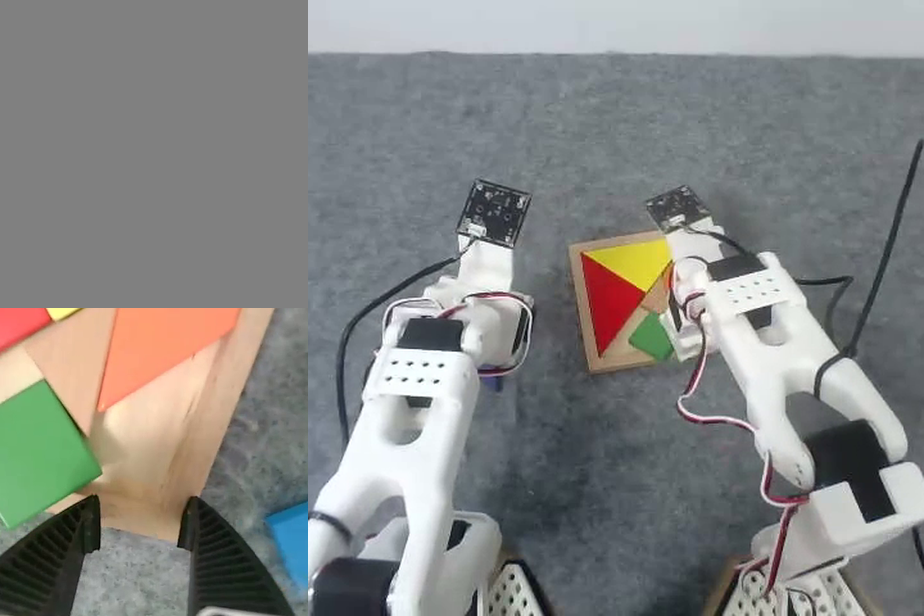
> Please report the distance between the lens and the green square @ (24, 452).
about 0.110 m
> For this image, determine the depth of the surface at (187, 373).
about 0.119 m
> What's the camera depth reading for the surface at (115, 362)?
about 0.108 m
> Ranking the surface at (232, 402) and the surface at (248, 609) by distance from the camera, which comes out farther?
the surface at (232, 402)
